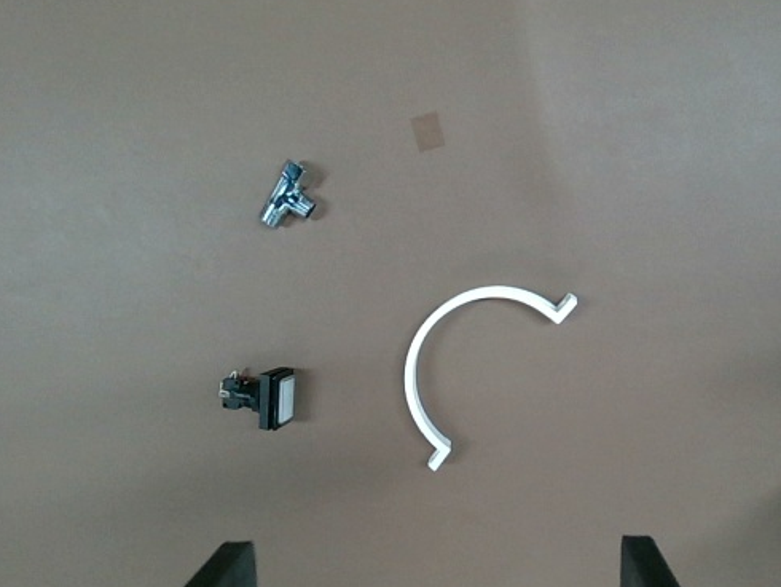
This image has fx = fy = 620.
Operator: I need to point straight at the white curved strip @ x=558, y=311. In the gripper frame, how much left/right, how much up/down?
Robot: right 7.8 cm, then up 3.5 cm
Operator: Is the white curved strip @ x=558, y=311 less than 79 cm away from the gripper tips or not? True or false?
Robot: true
